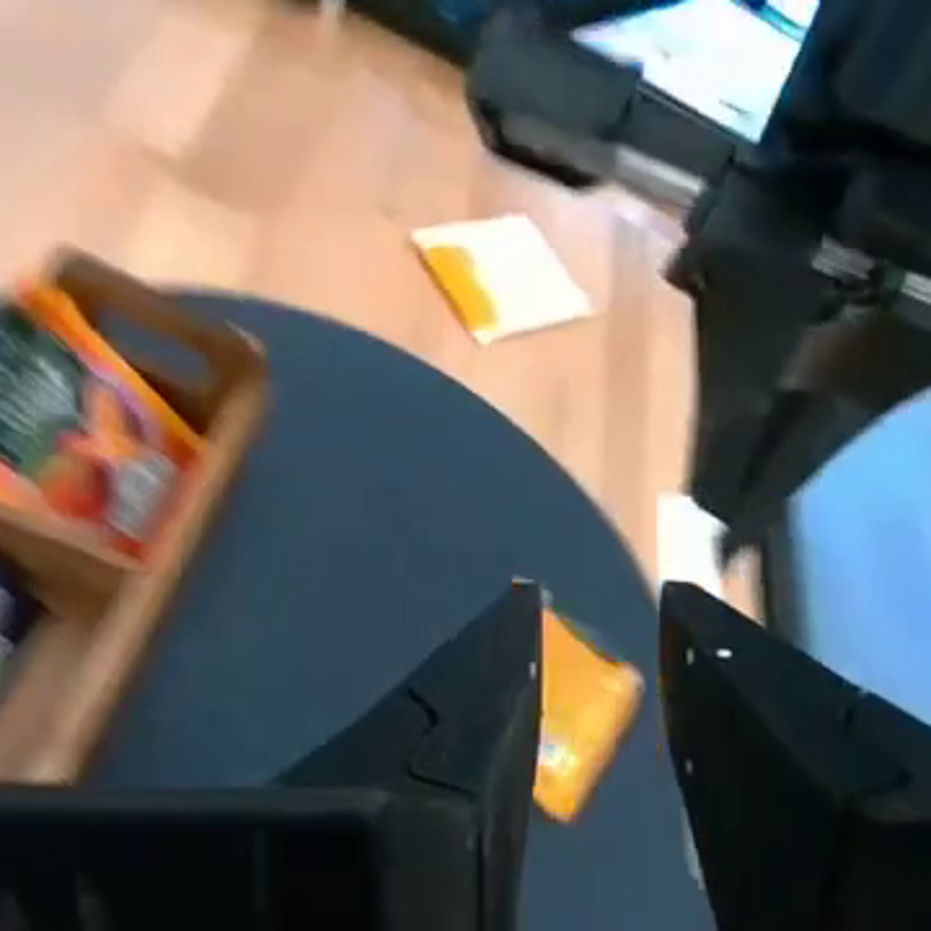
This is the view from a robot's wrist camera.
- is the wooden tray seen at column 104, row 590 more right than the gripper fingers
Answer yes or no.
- no
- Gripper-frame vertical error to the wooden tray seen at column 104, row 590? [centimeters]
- It's 6.2 centimeters down in the gripper's frame.
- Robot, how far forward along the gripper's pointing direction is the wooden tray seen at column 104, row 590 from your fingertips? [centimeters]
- Around 12.6 centimeters to go.
